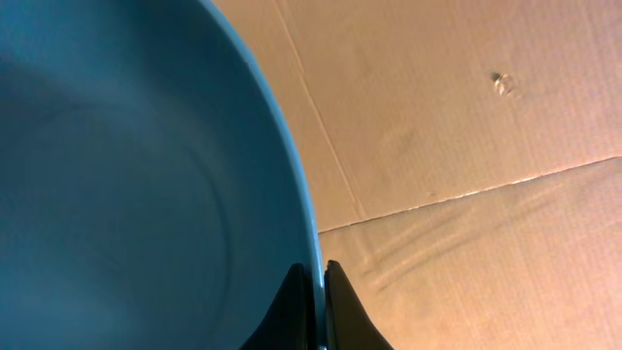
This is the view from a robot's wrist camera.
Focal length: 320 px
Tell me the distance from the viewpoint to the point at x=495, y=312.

384 mm.

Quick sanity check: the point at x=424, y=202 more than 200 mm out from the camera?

Yes.

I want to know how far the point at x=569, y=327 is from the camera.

360 mm.

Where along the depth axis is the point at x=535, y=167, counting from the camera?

315 mm.

